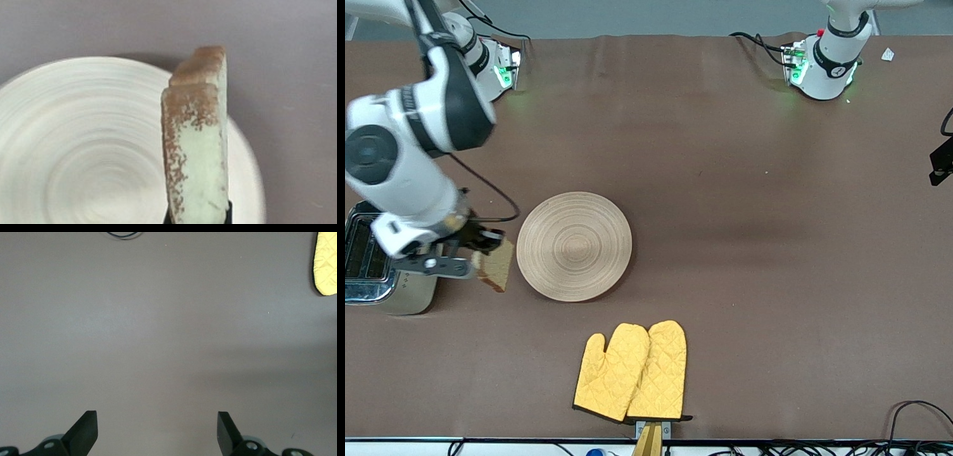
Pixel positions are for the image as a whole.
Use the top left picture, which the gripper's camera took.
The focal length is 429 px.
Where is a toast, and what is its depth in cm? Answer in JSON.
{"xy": [196, 144], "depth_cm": 12.3}
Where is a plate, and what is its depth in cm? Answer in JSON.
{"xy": [72, 177], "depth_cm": 43.6}
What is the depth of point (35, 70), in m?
0.40
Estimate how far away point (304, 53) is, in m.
0.43
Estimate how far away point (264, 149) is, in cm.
43.9
